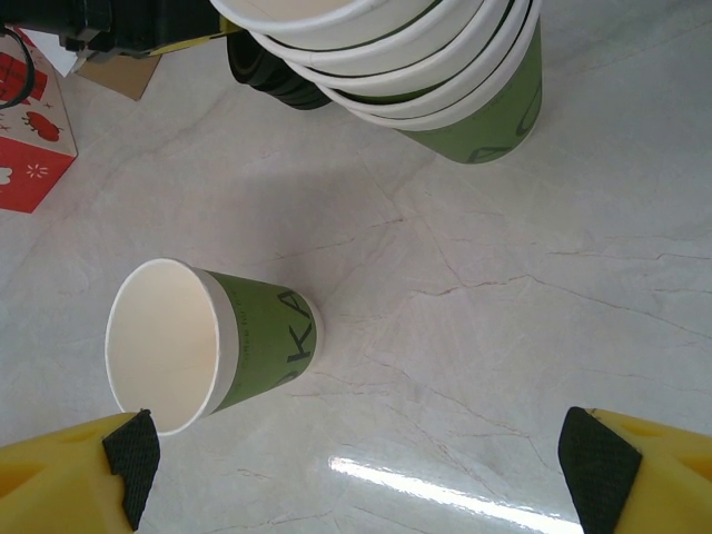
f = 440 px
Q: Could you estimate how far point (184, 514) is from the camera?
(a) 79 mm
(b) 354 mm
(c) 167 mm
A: b
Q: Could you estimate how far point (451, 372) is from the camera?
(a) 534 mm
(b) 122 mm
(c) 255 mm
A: c
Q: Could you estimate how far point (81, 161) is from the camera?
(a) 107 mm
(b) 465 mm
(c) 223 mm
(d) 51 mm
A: b
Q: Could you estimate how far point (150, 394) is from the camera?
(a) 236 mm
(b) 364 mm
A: a
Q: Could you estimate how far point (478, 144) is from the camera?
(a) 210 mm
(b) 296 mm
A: a
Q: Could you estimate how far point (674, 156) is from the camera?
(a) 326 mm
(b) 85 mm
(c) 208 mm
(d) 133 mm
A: c
